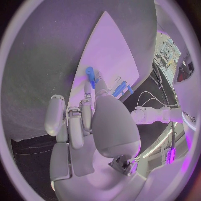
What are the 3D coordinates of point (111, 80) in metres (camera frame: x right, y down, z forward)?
(0.040, -0.050, 0.173)

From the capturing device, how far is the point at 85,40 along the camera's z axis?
6.5cm

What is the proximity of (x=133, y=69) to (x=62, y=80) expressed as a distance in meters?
0.247

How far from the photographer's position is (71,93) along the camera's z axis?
13.1 cm

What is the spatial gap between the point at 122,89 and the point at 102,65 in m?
0.120

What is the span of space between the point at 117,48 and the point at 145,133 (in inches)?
46.88

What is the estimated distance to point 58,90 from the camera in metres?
0.105

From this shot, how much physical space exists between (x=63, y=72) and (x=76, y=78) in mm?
27

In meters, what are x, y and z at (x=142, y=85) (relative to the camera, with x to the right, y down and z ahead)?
(0.589, -0.160, 0.624)

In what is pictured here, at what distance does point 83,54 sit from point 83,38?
0.067ft

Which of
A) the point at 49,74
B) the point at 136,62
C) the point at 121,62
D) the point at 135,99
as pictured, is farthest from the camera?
the point at 135,99

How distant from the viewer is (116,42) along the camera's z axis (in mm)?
84

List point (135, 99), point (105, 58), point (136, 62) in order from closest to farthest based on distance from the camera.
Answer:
point (105, 58) → point (136, 62) → point (135, 99)

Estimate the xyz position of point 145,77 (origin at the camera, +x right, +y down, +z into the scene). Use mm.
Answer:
(473, -189, 443)

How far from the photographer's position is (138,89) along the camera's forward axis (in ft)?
2.188

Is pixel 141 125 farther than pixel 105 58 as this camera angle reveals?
Yes

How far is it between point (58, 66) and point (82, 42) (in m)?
0.049

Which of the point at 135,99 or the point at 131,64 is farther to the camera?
the point at 135,99

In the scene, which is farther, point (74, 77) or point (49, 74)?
point (74, 77)

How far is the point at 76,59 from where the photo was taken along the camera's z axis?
0.082 meters

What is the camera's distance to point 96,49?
0.265 ft

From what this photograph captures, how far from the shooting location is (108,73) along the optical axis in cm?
14.3

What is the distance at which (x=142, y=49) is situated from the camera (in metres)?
0.130
